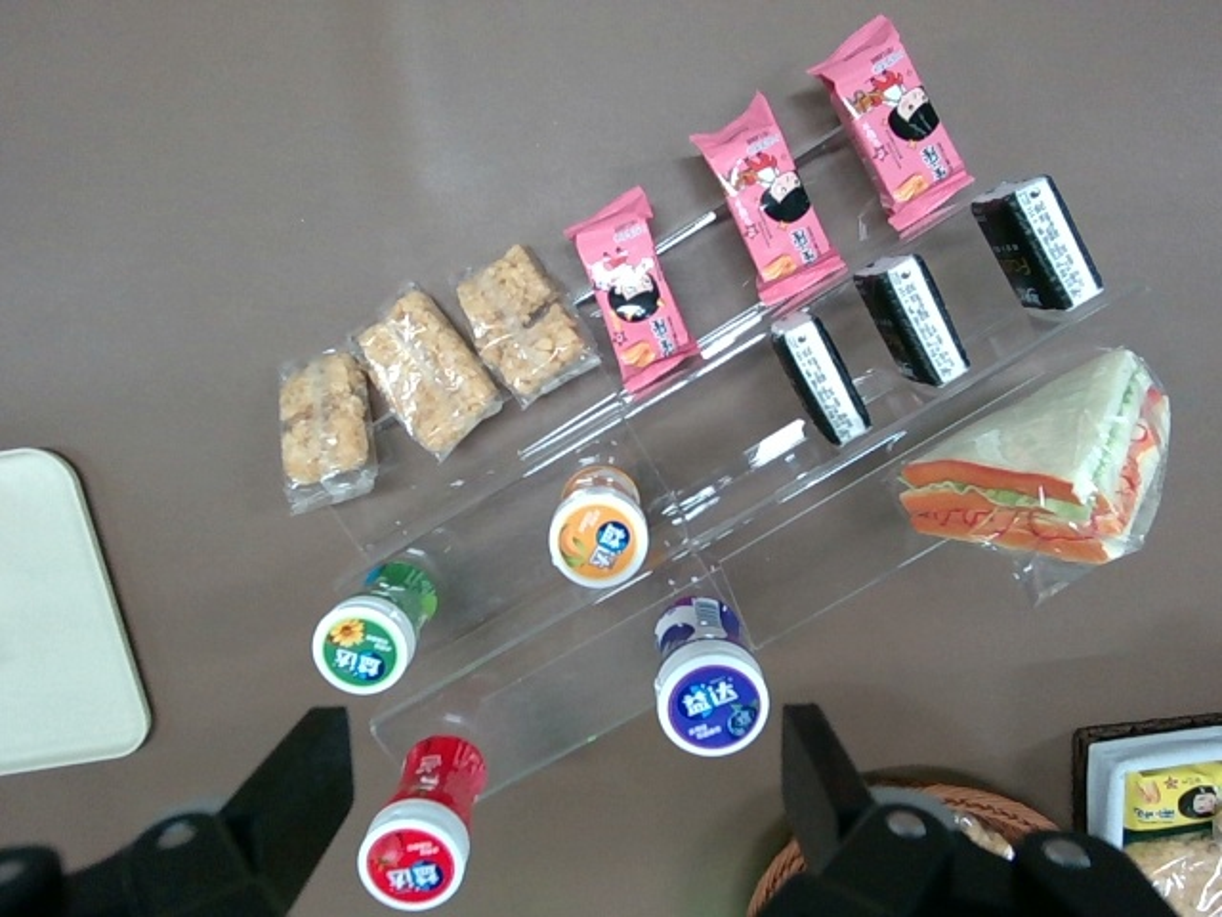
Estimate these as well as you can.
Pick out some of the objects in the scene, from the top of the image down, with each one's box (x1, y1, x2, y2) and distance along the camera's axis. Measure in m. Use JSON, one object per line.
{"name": "pink snack package", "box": [808, 15, 974, 237], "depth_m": 0.461}
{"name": "pink snack package", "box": [689, 94, 846, 308], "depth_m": 0.467}
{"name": "clear acrylic display stand", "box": [332, 130, 1132, 793], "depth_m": 0.576}
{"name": "pink snack package", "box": [565, 187, 699, 392], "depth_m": 0.479}
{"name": "wrapped sandwich", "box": [901, 350, 1170, 564], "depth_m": 0.324}
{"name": "white plastic tray", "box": [0, 449, 151, 776], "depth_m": 0.613}
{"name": "green bottle", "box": [313, 556, 439, 695], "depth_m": 0.420}
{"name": "red bottle", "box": [357, 736, 487, 911], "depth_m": 0.375}
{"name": "yellow snack package", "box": [1125, 762, 1222, 841], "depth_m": 0.588}

